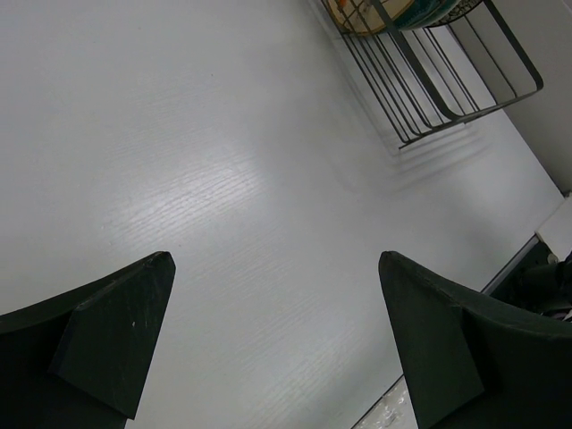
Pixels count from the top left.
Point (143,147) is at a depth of 14.5in.
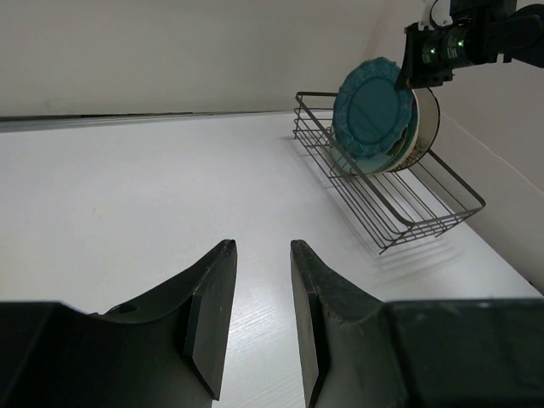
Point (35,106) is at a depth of 24.2in.
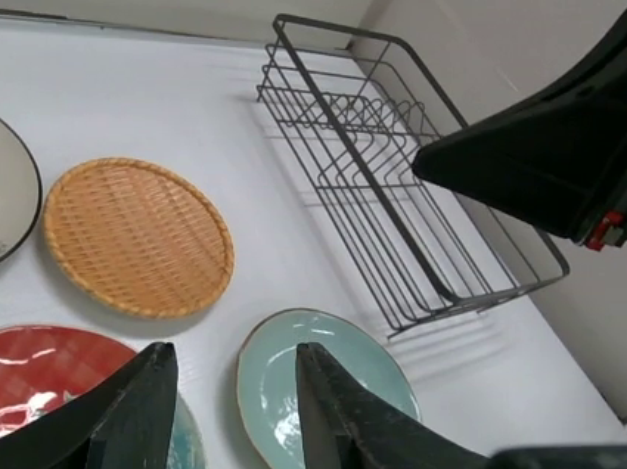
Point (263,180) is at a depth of 26.9in.
